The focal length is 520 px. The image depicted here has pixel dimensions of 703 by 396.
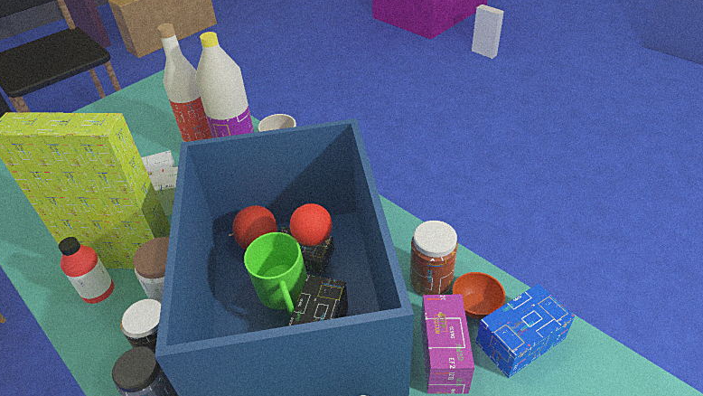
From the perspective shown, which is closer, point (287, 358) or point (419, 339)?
point (287, 358)

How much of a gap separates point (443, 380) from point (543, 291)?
0.213 metres

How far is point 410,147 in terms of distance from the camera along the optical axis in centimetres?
241.3

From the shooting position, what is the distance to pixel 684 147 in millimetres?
2318

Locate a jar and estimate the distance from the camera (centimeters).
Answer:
(143,381), 65.5 centimeters

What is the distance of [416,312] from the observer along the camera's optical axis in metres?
0.870

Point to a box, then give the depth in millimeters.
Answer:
(83, 180), 808 millimeters

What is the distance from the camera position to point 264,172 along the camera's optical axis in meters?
0.930

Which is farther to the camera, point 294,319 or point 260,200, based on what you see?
point 260,200

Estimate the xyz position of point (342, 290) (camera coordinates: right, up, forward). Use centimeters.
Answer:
(-1.5, -14.4, 81.1)

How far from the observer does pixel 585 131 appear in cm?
243.4

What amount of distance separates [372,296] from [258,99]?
206.4 cm

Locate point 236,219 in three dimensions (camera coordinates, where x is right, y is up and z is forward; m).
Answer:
(-0.204, -0.037, 0.918)

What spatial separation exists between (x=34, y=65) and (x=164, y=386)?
2059 millimetres

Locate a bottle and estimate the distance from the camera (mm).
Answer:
(221, 90), 983 mm

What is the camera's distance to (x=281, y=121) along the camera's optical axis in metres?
1.163

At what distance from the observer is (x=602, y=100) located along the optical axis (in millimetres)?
2601

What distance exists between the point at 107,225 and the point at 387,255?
0.506 m

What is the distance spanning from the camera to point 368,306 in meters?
0.879
